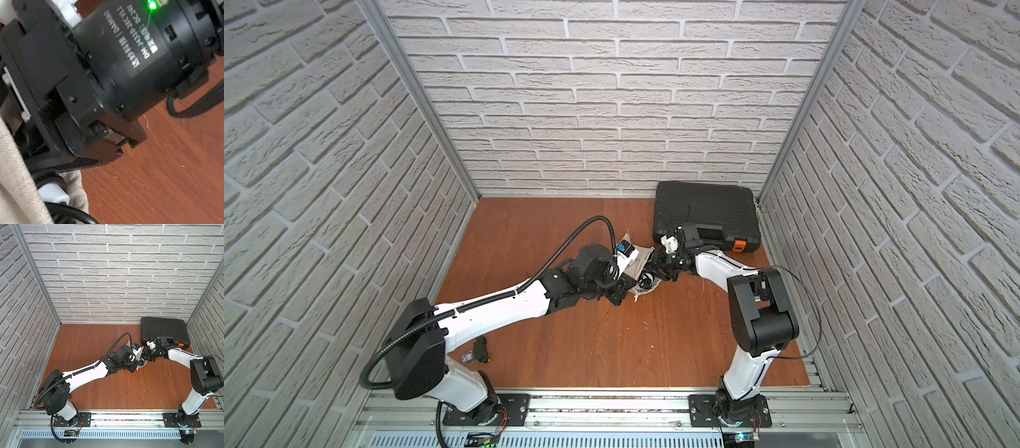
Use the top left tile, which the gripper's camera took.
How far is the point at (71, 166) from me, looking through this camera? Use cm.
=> 14.4
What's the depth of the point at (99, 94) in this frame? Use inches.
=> 5.0
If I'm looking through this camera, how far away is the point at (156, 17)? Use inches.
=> 5.5
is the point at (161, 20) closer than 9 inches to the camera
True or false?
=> true
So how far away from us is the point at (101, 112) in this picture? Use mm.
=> 123
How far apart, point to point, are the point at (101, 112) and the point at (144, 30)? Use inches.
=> 1.7
